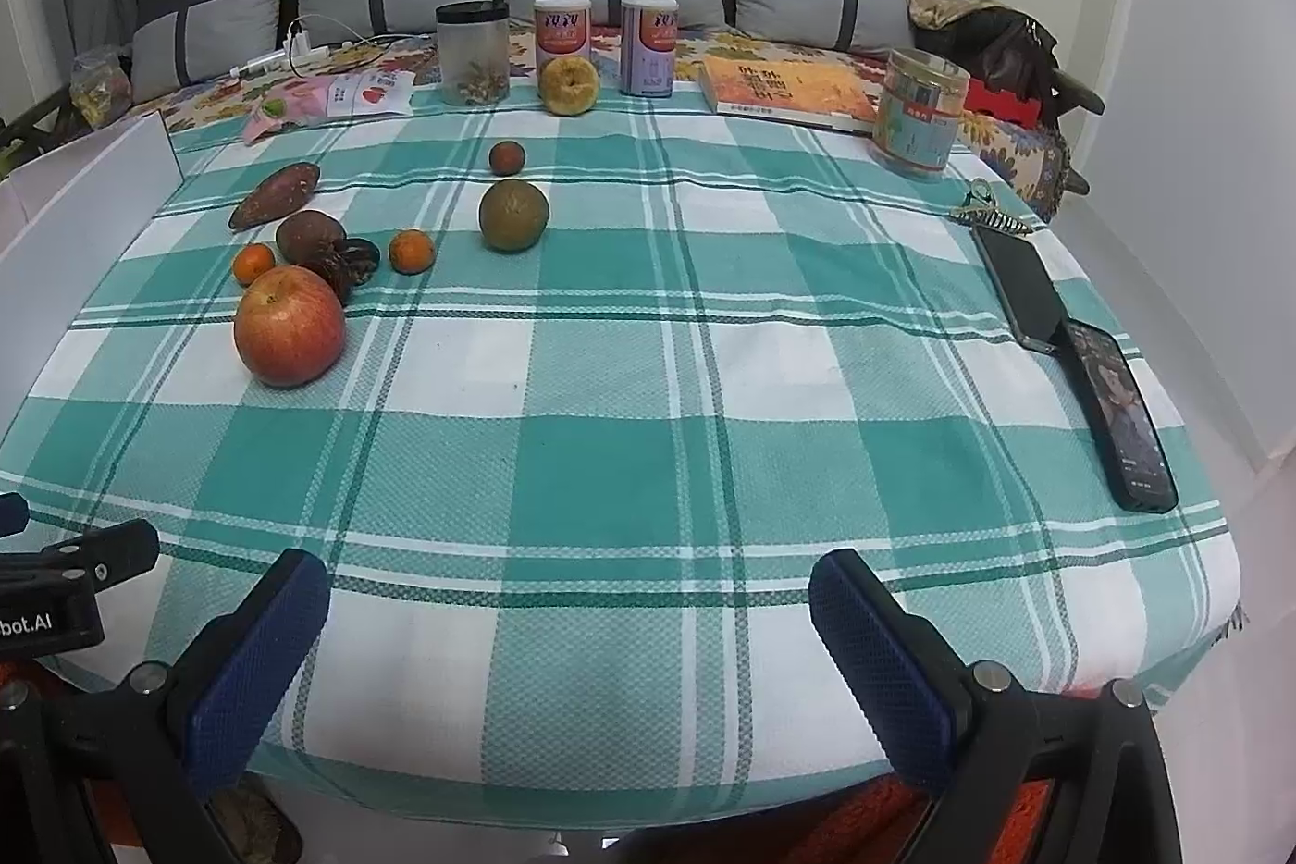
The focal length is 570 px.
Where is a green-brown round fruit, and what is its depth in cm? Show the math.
Pixel: (512, 210)
Edge pixels: (514, 179), (514, 251)
Size in pixels = 251 - 179 = 72 px
Real size ≈ 4.9 cm
Depth = focal length × real size / size in pixels = 570 × 4.9 / 72 = 38.8 cm
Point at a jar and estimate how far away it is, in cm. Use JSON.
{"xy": [472, 30], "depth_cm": 53.9}
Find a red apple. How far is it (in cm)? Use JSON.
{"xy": [287, 323], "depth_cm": 27.7}
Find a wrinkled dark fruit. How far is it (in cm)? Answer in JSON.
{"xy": [287, 189], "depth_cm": 43.0}
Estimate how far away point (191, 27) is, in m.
1.106
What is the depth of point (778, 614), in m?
0.213
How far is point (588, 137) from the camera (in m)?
0.523
